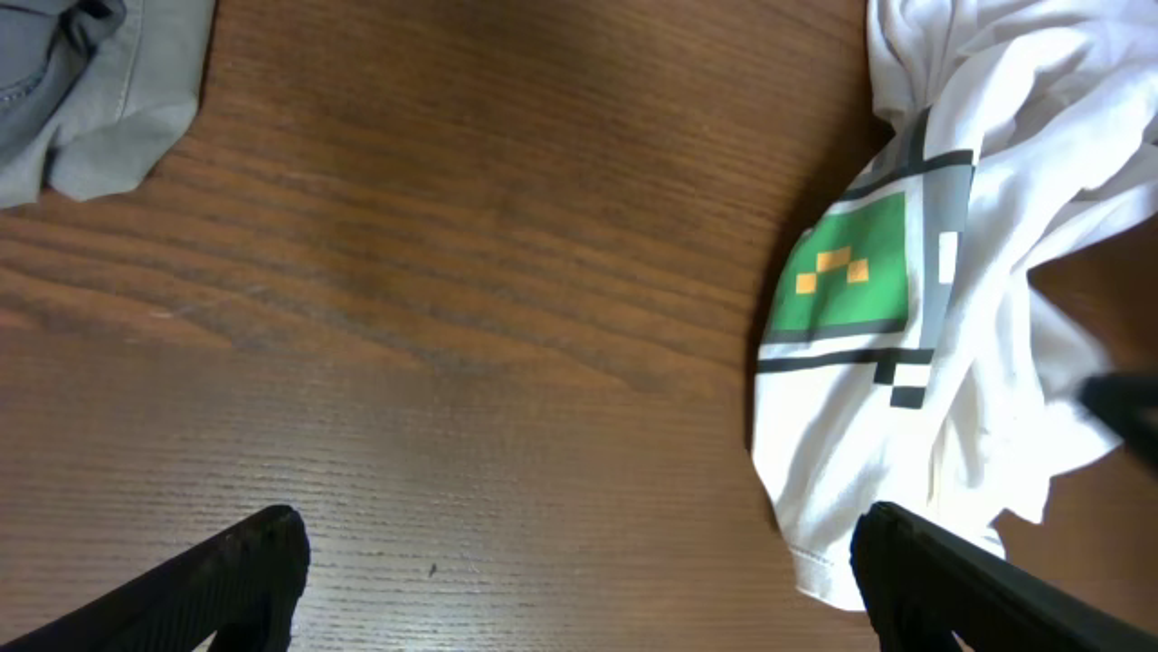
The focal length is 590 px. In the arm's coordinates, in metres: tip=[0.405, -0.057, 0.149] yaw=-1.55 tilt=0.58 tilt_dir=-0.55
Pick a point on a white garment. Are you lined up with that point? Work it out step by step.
White garment: at (947, 435)
Spot straight below the gripper: (455, 414)
Gap right in the picture ~ 0.192 m
Gap up in the picture ~ -0.007 m
Picture right, in the arm's axes = (cos(yaw), sin(yaw)) = (cos(-1.55), sin(-1.55)) = (0.021, -1.000)
Picture up, in the arm's axes = (-sin(yaw), cos(yaw)) = (1.000, 0.021)
Move = gap right * picture right + gap up * picture up = 0.192 * (0.021, -1.000) + (-0.007) * (1.000, 0.021) = (-0.003, -0.192) m
New position = tip + move = (0.405, -0.057) + (-0.003, -0.192) = (0.402, -0.249) m
Distance to move = sqrt((-0.003)**2 + (-0.192)**2) = 0.192 m
Lined up (within 0.02 m)? 0.192 >= 0.02, so no
